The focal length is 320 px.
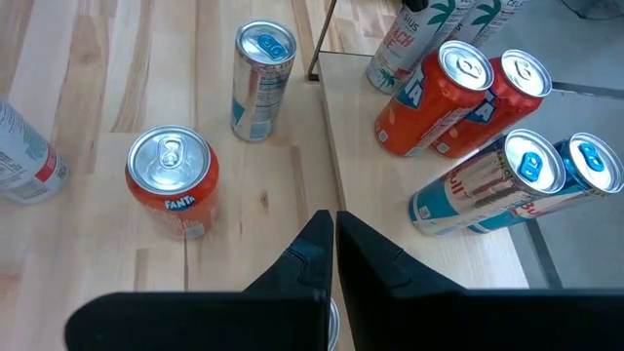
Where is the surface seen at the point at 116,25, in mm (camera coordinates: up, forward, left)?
(185, 397, 245)

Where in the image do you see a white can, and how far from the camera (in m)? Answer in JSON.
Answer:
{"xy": [24, 157], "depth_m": 0.242}

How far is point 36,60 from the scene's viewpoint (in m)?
0.35

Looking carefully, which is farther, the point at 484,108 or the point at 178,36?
the point at 178,36

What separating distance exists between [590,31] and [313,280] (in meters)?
3.36

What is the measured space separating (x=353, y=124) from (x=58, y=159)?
29.8 cm

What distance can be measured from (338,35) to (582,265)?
1.71 m

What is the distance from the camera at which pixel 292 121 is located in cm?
40.4

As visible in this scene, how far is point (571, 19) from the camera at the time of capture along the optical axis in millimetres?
2416

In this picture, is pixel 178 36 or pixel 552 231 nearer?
pixel 178 36

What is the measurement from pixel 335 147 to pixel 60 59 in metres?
0.33

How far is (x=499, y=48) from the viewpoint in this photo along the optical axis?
2034 millimetres

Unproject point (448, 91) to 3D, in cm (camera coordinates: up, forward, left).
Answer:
(6.8, 26.6, -11.7)

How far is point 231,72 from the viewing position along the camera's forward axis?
0.41 metres

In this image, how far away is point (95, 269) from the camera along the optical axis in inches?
11.23

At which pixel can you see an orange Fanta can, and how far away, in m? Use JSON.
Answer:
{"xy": [171, 180], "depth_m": 0.215}

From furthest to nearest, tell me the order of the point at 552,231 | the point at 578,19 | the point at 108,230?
the point at 578,19
the point at 552,231
the point at 108,230

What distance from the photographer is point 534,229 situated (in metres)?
1.49

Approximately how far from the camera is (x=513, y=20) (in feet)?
7.26
